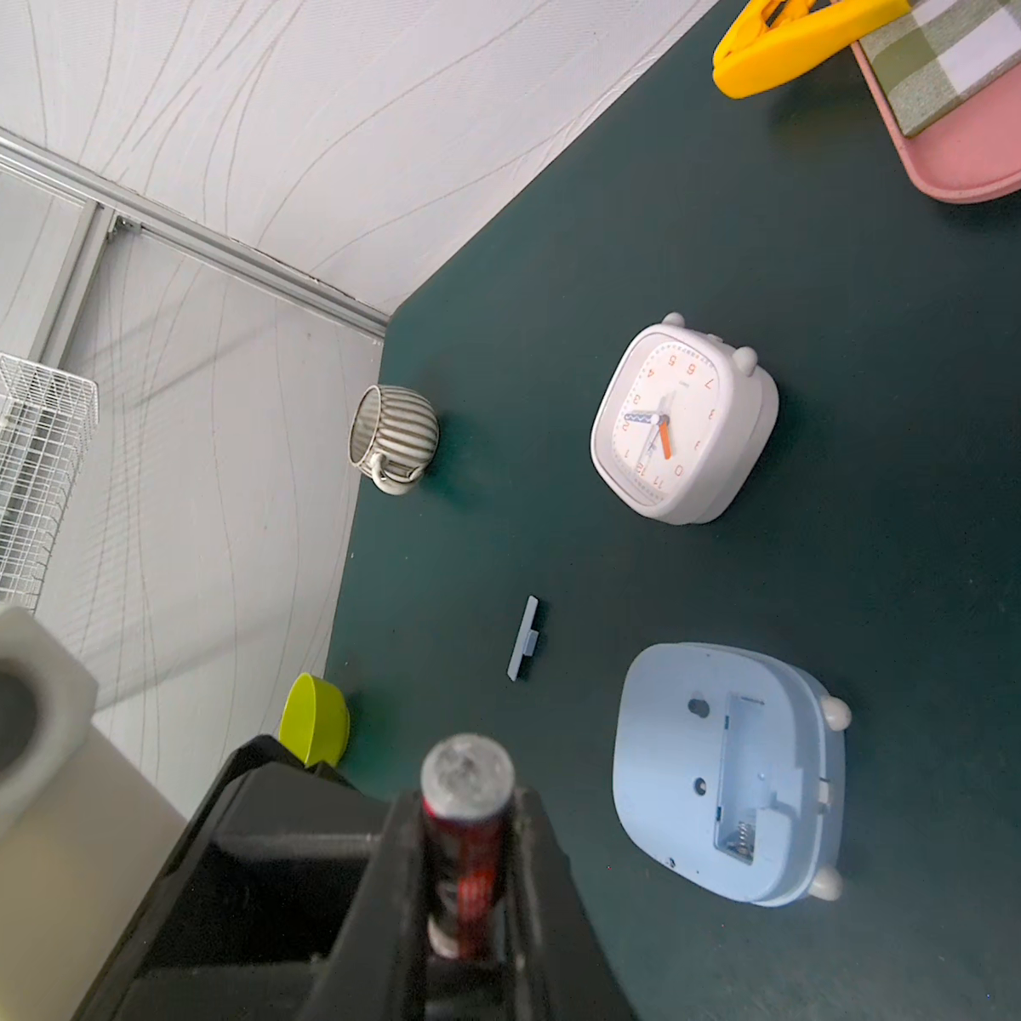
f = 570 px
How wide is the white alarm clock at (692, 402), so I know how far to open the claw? 9.2 centimetres.
